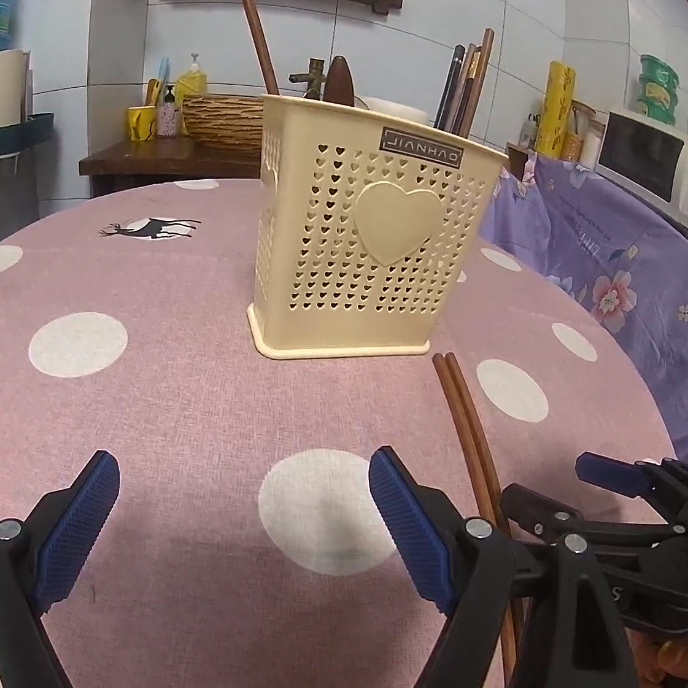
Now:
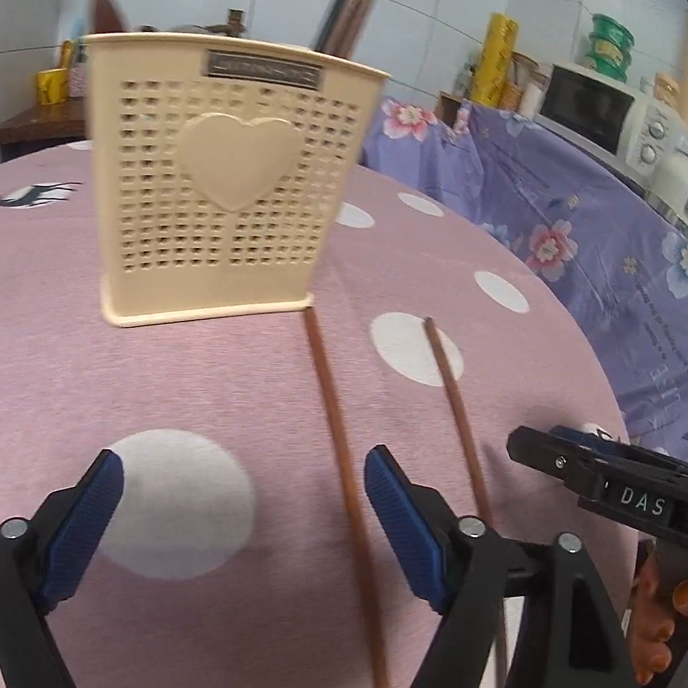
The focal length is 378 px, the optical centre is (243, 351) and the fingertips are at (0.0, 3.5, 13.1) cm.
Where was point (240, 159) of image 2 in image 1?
[397, 222]
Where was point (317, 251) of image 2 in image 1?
[440, 303]
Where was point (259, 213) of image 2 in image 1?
[404, 268]
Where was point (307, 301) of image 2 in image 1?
[426, 346]
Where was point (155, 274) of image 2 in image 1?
[313, 314]
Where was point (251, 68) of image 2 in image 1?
[413, 146]
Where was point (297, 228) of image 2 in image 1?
[430, 283]
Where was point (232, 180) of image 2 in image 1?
[390, 239]
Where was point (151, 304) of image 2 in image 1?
[305, 340]
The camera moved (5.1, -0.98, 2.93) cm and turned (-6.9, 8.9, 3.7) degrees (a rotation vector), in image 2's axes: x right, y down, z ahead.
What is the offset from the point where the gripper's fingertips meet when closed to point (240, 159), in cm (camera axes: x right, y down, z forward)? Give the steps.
In image 1: (397, 222)
Lens distortion: too large to triangulate
Estimated depth ≈ 15.5 cm
Right of the camera ≈ -0.2 cm
Down from the camera ≈ -8.7 cm
From the fingertips = (right, down, depth) - fingertips = (-0.2, -8.7, 15.5) - (0.0, 3.5, 13.1) = (-0.2, -12.2, 2.4) cm
Is that point where the fingertips would close? no
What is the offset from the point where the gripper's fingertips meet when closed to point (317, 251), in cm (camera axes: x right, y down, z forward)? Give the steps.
In image 1: (440, 303)
Lens distortion: too large to triangulate
Estimated depth ≈ 21.3 cm
Right of the camera ≈ 4.3 cm
Down from the camera ≈ -5.9 cm
From the fingertips = (right, down, depth) - fingertips = (4.3, -5.9, 21.3) - (0.0, 3.5, 13.1) = (4.3, -9.4, 8.2) cm
Is that point where the fingertips would close? no
